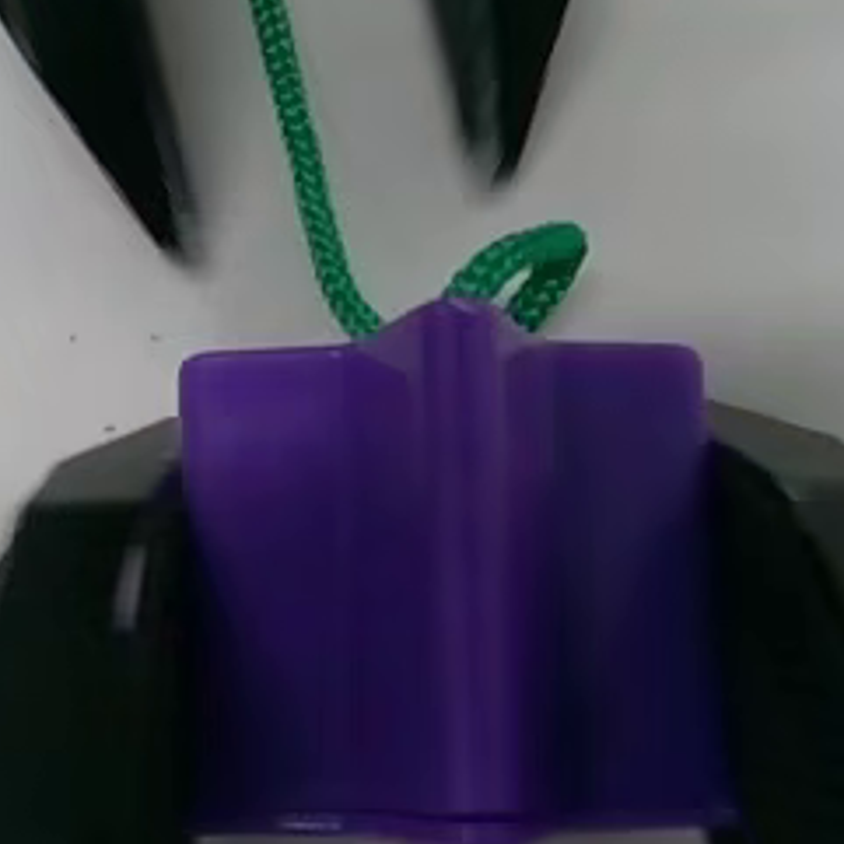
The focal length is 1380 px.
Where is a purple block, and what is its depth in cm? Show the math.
Position in the image: (446, 509)
Edges: (202, 585), (702, 565)
Size in the image = √((702 - 202)² + (585 - 565)²) = 500 px
Physical size ≈ 2.9 cm
Depth = focal length · physical size / size in the image = 1380 · 2.9 / 500 = 8.0 cm
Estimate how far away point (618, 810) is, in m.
0.08
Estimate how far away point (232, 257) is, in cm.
10.5
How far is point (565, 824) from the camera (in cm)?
7.5
